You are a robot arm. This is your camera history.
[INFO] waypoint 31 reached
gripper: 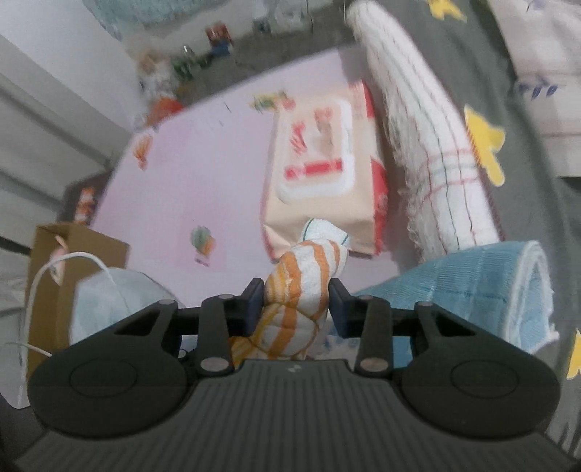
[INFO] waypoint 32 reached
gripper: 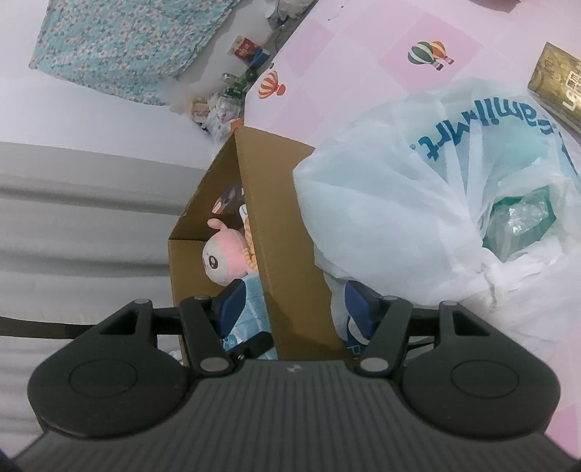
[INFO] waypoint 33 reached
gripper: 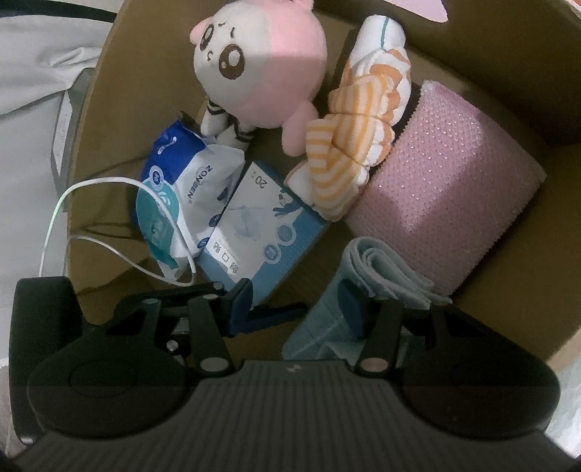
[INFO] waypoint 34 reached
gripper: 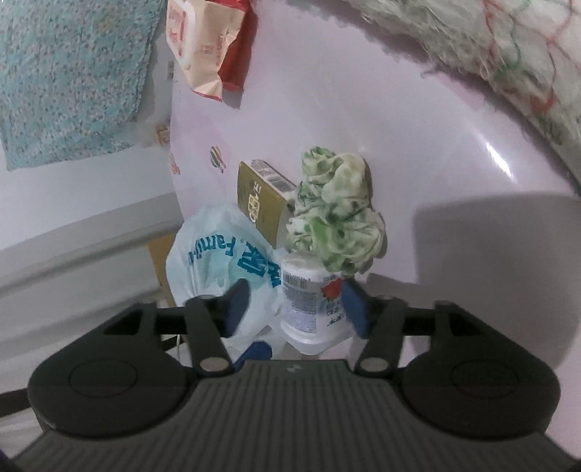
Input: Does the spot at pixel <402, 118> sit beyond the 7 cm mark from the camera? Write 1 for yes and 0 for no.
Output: 1
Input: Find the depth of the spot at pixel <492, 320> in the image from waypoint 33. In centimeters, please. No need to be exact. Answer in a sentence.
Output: The spot at pixel <492, 320> in the image from waypoint 33 sits about 11 cm away.
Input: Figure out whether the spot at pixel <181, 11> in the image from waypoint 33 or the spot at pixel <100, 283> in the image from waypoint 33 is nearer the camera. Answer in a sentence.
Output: The spot at pixel <181, 11> in the image from waypoint 33 is in front.
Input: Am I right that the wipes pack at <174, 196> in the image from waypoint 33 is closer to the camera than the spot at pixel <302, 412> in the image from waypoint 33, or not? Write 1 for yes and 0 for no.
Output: 0
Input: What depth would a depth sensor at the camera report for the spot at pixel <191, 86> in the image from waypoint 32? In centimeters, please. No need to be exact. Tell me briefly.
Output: Maybe 149 cm.
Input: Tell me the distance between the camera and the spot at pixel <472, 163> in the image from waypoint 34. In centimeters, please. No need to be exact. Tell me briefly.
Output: It's about 11 cm away.
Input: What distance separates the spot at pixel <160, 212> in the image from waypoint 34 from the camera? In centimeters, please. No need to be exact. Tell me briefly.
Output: Roughly 173 cm from the viewpoint.
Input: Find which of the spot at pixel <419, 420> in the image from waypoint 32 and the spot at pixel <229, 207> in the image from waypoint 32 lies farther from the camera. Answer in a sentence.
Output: The more distant is the spot at pixel <229, 207> in the image from waypoint 32.
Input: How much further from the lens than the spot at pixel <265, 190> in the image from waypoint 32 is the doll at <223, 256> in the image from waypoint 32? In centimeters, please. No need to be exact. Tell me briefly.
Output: 14 cm, approximately.
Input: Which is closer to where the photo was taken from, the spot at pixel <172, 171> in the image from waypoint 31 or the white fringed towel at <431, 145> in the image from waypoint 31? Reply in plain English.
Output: the white fringed towel at <431, 145> in the image from waypoint 31
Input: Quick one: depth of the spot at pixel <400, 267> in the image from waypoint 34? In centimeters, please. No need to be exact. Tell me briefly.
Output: Estimated at 17 cm.
